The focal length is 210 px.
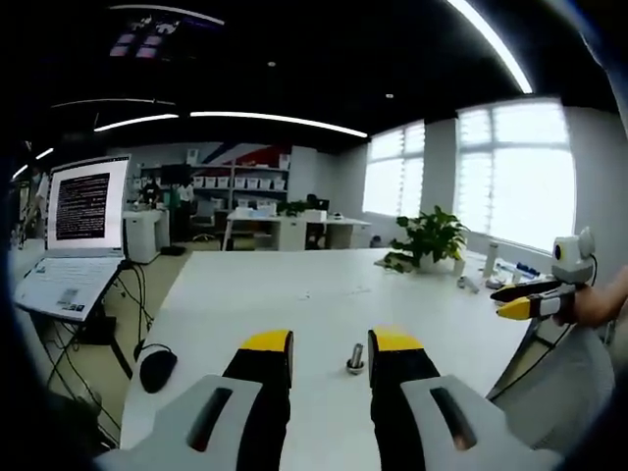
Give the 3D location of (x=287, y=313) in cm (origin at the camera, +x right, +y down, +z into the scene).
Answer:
(-12.3, 21.5, 56.8)

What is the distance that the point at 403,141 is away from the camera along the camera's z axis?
11.766 ft

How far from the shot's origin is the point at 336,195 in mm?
6264

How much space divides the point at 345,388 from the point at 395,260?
803 mm

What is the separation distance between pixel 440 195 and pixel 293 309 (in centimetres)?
283.6

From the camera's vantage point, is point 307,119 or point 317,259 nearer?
point 317,259

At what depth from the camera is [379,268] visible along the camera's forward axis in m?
1.09

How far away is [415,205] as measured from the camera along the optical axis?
11.045ft

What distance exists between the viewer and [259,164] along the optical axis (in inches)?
215.91

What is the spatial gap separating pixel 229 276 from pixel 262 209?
297.0 centimetres

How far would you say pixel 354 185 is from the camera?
17.369 feet

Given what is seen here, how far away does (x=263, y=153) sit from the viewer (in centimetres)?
551.3

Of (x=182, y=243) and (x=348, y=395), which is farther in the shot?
(x=182, y=243)

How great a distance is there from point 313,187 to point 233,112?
11.133 ft

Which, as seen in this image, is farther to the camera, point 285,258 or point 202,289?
point 285,258

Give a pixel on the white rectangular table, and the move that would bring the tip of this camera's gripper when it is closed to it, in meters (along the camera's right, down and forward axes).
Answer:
(294,285), offset (-0.130, 0.126, 0.658)

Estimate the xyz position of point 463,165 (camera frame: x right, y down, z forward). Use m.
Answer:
(1.856, -1.023, 2.296)

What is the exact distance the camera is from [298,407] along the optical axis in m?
0.26
